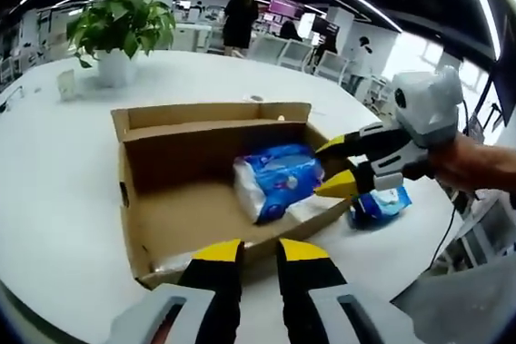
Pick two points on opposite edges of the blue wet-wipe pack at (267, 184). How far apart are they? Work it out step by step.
Real span ≈ 12.6 cm
Edges: (238, 195), (320, 167)
Span in the image = √((320 − 238)² + (195 − 167)²) = 87 px
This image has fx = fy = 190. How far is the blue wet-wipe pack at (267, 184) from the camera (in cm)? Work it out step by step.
Depth = focal length × real span / span in the image = 190 × 12.6 / 87 = 27.5 cm
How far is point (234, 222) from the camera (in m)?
0.242
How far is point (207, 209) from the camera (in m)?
0.247
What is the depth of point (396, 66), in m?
4.157
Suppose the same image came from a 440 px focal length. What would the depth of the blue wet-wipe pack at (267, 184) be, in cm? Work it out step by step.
Depth = focal length × real span / span in the image = 440 × 12.6 / 87 = 63.7 cm
